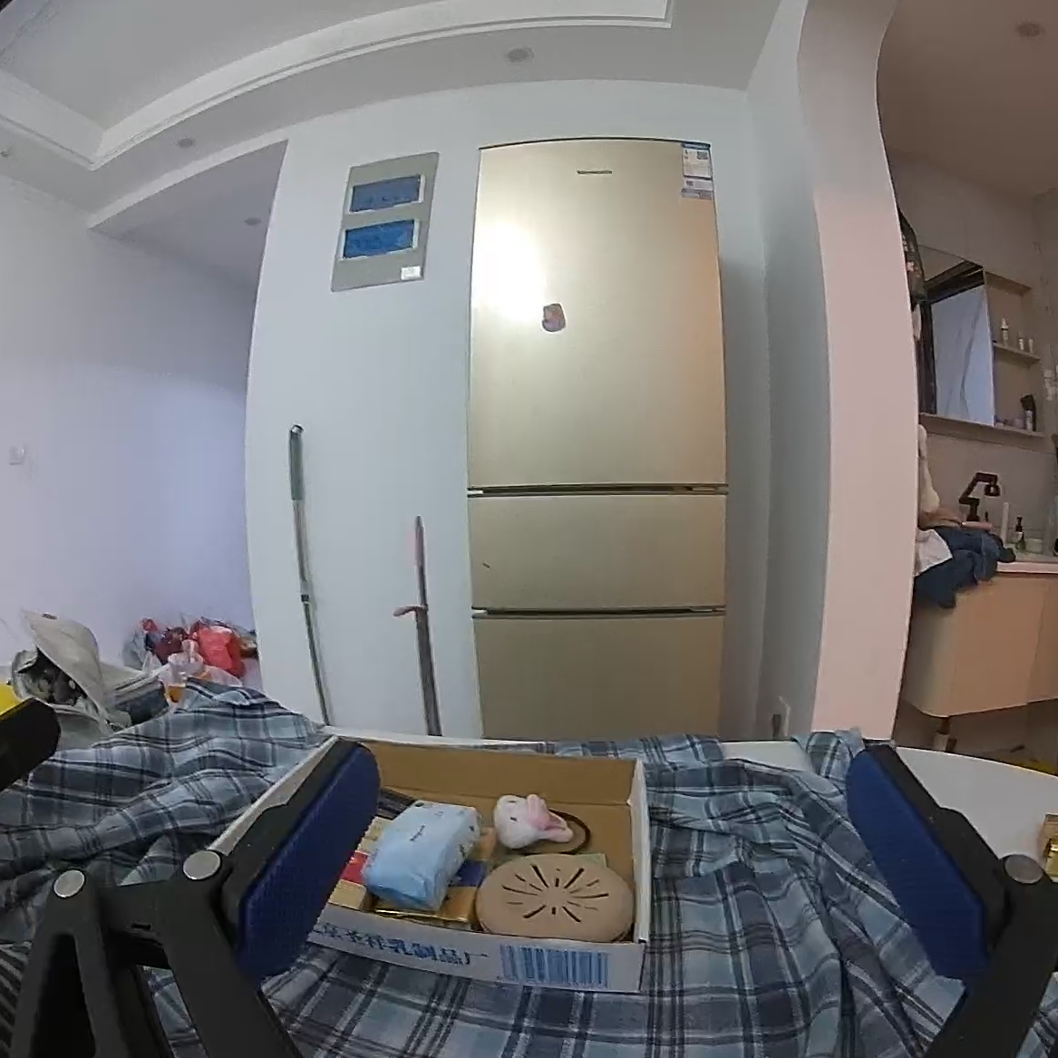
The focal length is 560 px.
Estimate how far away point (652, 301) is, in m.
1.036
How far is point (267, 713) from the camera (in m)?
0.466
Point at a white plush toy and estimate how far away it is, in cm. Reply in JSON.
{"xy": [521, 820], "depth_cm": 33.2}
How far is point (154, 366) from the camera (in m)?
2.170
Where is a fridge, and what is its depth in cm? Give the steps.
Position in the image: (597, 366)
Edge pixels: (470, 439), (724, 439)
Apparent size = 724 - 470 = 254 px
Real size ≈ 51.6 cm
Distance = focal length · real size / apparent size = 560 · 51.6 / 254 = 113.8 cm
